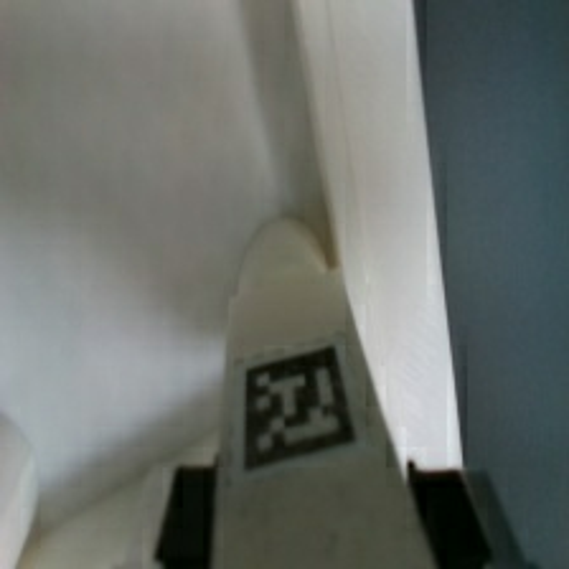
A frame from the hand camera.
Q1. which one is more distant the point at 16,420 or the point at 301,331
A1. the point at 16,420

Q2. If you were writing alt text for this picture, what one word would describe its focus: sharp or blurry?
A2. Blurry

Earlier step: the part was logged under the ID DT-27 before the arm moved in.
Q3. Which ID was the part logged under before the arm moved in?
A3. The part was logged under DT-27.

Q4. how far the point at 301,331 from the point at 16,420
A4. 11.4 centimeters

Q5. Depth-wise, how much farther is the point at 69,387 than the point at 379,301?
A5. 2.6 centimeters

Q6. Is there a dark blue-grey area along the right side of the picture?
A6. Yes, there is.

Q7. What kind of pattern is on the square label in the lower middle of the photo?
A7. A black-and-white blocky code pattern

